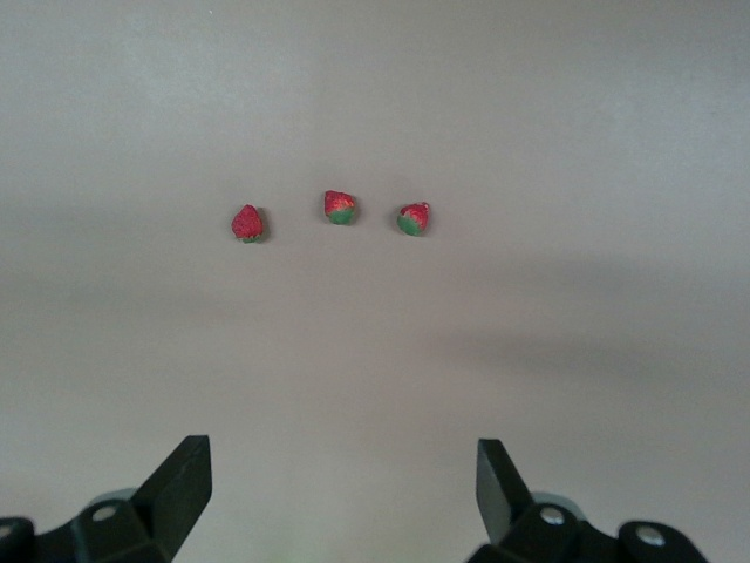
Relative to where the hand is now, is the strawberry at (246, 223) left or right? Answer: left
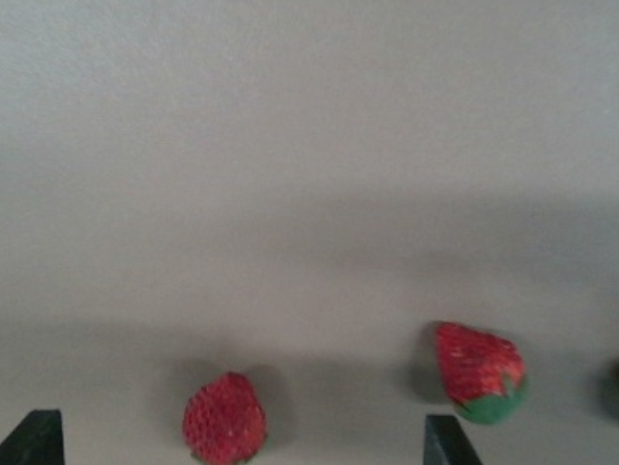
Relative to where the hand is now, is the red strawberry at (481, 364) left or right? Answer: right
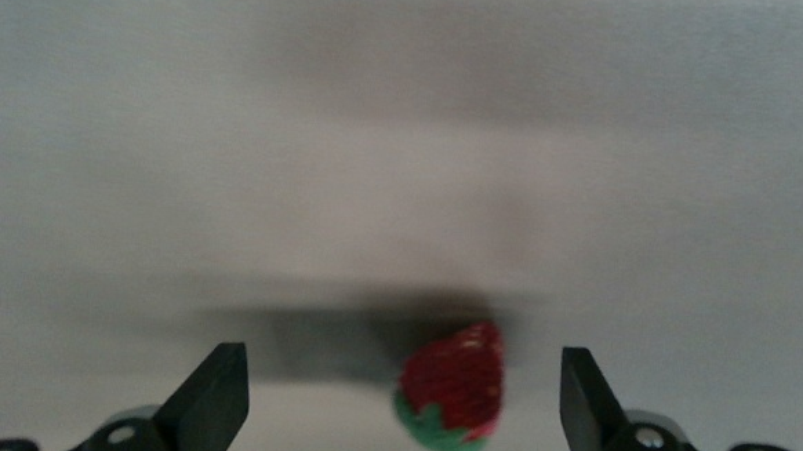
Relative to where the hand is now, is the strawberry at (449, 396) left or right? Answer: right
